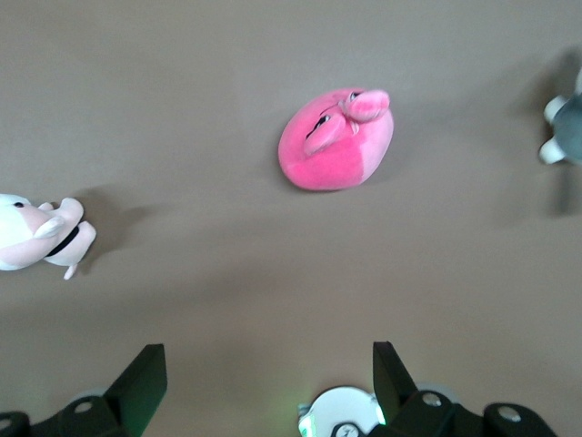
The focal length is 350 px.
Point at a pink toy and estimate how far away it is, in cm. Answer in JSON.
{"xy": [336, 147], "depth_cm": 49.7}
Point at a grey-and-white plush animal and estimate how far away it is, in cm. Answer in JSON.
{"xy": [566, 132], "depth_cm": 57.7}
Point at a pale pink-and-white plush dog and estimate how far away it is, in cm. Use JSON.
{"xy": [36, 232], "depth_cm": 52.0}
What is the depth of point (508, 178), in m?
0.644
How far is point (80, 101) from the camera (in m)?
0.617
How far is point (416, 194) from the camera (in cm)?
65.1
